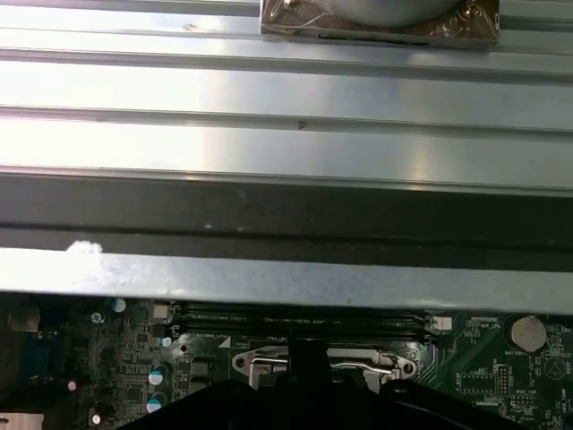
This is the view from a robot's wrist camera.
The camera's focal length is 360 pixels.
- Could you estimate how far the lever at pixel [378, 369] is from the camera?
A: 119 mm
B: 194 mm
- B: 194 mm
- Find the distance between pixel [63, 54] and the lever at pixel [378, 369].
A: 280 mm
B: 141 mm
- A: 280 mm
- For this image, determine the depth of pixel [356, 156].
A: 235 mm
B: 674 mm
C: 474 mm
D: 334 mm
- A: 235 mm
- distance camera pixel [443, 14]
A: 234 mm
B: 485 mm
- A: 234 mm
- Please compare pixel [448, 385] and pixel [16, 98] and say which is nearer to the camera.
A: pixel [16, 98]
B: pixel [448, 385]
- B: pixel [448, 385]
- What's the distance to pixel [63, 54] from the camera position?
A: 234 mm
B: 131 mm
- A: 234 mm
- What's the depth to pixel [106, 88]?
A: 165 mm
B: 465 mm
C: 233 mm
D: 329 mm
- C: 233 mm
